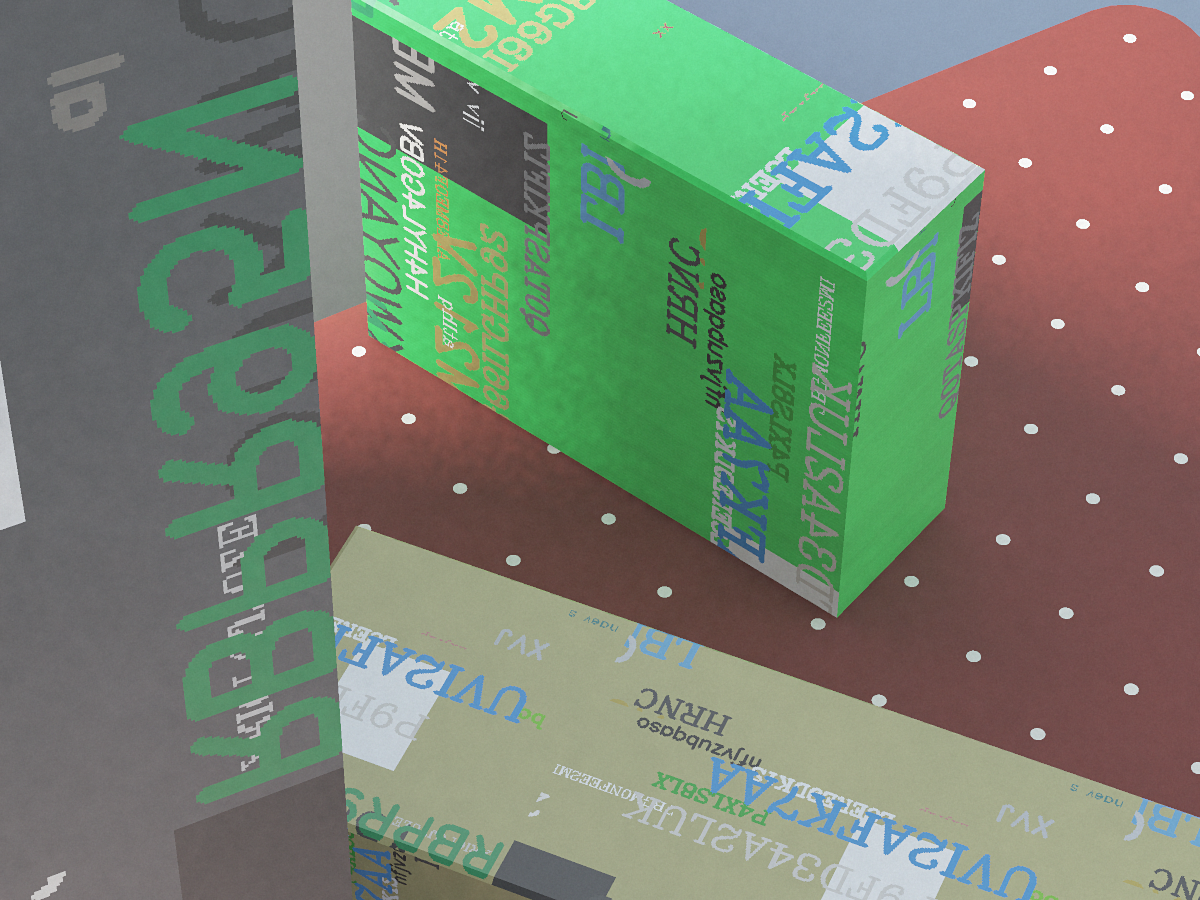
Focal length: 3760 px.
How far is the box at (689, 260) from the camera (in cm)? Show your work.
Actual size ≈ 10.5 cm
Edges: (354, 58), (954, 420)
Size in pixels = sqrt((954 - 354)^2 + (420 - 58)^2) = 701 px
Depth = focal length * actual size / size in pixels = 3760 * 10.5 / 701 = 56.3 cm
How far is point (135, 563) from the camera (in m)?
0.334
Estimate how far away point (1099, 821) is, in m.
0.502
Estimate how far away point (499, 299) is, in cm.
57.8
